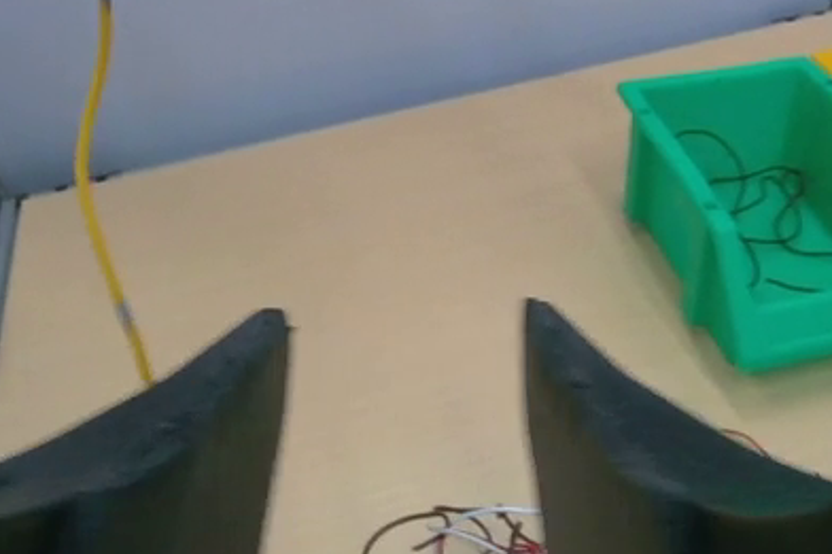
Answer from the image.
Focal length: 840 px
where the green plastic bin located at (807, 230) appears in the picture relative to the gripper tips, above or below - above
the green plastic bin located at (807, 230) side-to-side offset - right by 22 cm
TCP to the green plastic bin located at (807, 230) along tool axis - 22 cm
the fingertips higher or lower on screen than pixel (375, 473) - higher
